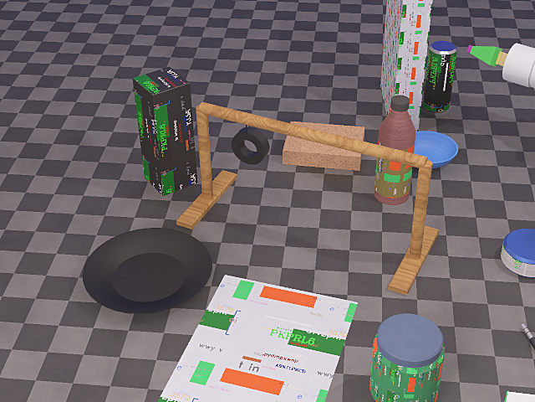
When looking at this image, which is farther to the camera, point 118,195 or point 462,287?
point 118,195

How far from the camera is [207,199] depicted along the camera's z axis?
4.799 ft

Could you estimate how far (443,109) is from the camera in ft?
5.554

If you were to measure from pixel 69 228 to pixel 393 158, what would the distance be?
55.1cm

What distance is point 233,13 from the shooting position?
6.809ft

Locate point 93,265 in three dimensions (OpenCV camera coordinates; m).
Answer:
(-0.268, 0.100, 1.324)

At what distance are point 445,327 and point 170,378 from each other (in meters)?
0.398

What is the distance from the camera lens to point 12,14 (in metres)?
2.088

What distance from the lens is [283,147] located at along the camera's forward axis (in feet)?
5.090

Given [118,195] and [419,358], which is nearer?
[419,358]

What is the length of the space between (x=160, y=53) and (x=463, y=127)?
0.697m

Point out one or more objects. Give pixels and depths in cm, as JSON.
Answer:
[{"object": "bowl", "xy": [435, 147], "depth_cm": 158.7}, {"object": "bottle", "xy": [398, 137], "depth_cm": 138.4}]

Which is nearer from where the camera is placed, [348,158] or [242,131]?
[242,131]

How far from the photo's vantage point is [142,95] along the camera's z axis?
1405 millimetres

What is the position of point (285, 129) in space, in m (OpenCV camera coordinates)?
(0.027, -0.108, 1.305)

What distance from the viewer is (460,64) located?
1856mm

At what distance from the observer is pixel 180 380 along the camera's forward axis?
45.67 inches

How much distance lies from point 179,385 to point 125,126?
0.673 meters
